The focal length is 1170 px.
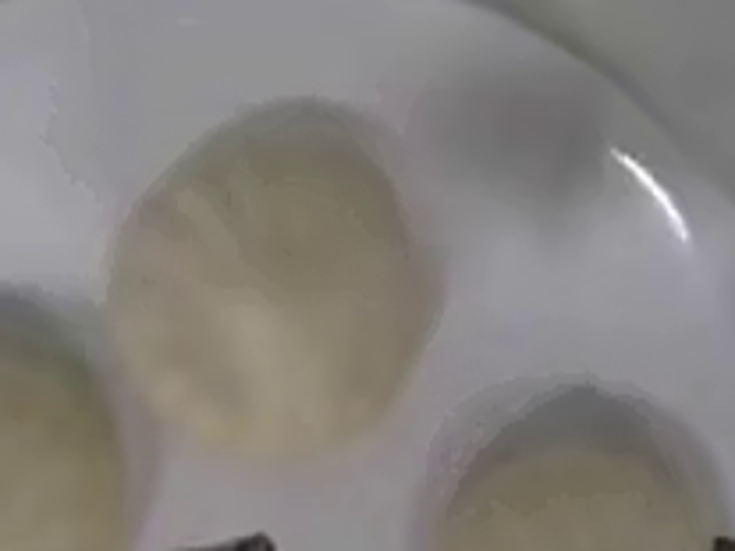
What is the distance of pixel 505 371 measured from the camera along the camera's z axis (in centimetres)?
31.1

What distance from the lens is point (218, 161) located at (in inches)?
11.71

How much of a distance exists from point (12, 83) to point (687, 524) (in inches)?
8.17

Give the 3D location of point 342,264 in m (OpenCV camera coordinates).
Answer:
(-0.006, -0.003, 0.290)

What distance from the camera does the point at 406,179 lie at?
12.11 inches

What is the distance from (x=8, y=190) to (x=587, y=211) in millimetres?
148

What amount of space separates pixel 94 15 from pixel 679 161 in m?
0.151

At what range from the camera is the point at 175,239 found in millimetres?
283

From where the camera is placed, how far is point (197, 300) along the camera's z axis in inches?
10.98

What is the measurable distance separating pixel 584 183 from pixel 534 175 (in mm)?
13

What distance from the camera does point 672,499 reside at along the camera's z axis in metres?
0.309

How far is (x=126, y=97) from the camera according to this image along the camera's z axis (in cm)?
29.6

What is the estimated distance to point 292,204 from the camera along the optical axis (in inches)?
11.43

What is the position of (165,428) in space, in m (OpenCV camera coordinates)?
(-0.051, 0.039, 0.301)

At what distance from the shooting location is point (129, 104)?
0.297 metres

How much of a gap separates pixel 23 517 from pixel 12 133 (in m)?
0.095

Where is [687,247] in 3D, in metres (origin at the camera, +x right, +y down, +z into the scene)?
(0.084, -0.007, 0.301)
